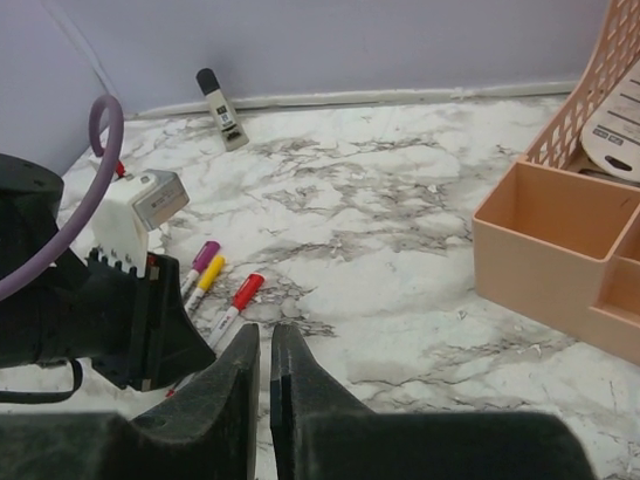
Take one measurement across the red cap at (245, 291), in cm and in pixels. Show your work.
Actual size ≈ 4.0 cm
Endpoints: (235, 307), (259, 274)
Size in the image = √((259 - 235)² + (307 - 274)²) = 41 px
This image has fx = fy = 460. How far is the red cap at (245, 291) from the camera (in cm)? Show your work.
Distance from the camera = focal length · actual size / size in the image = 460 · 4.0 / 41 = 44.9 cm
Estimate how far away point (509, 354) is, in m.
0.333
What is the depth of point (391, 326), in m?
0.379
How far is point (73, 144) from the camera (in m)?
0.783
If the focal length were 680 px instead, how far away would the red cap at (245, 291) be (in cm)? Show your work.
Distance from the camera = focal length · actual size / size in the image = 680 · 4.0 / 41 = 66.3 cm
